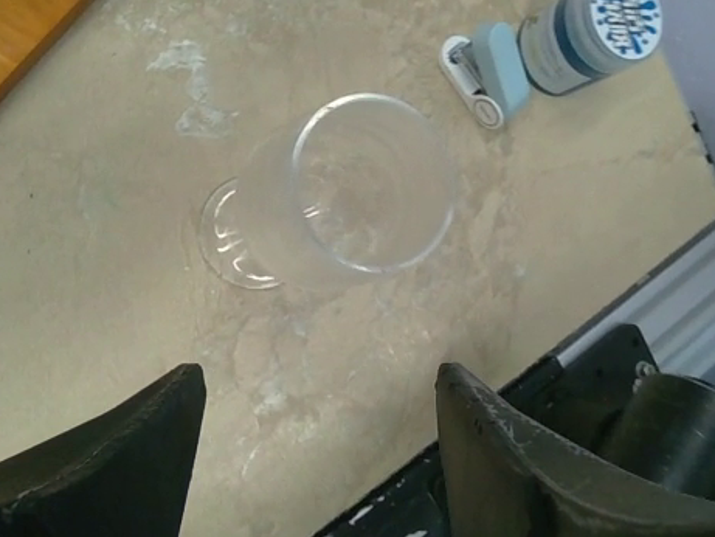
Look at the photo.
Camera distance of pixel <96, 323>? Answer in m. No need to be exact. 0.32 m
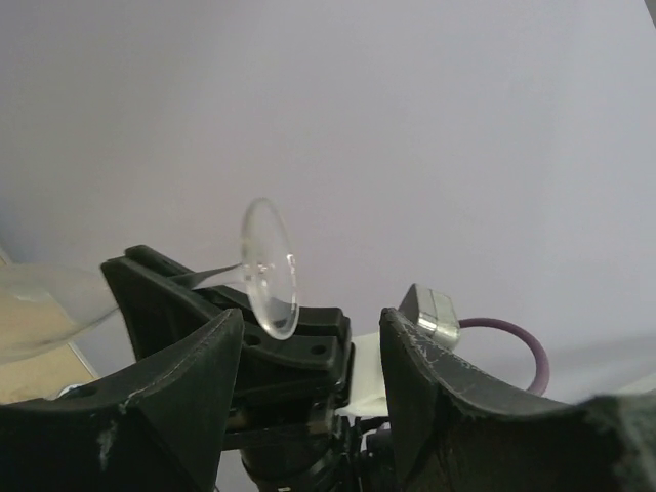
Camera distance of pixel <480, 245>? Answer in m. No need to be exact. 0.58 m
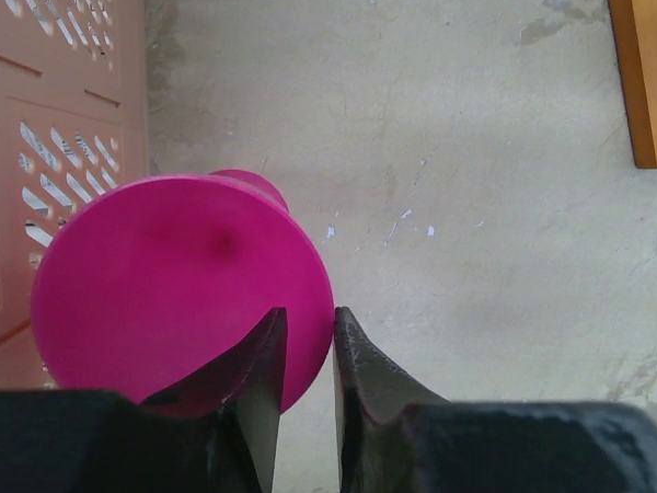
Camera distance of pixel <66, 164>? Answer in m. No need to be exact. 0.16 m
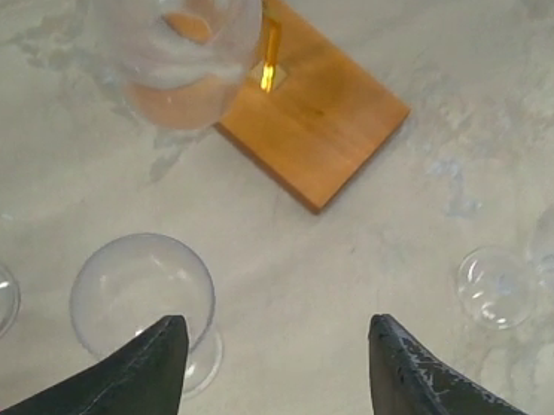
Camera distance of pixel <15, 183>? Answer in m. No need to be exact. 0.44 m
